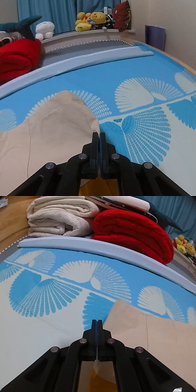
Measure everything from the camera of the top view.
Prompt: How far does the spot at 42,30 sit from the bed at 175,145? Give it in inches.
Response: ~49.5 inches

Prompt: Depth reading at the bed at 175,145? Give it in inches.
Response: Depth: 7.0 inches.

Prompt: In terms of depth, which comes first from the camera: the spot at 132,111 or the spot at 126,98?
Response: I'd say the spot at 132,111.

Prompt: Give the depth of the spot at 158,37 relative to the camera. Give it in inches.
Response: That's 30.9 inches.

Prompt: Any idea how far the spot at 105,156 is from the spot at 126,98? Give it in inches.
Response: Somewhere around 10.2 inches.

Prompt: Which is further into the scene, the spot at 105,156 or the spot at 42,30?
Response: That's the spot at 42,30.

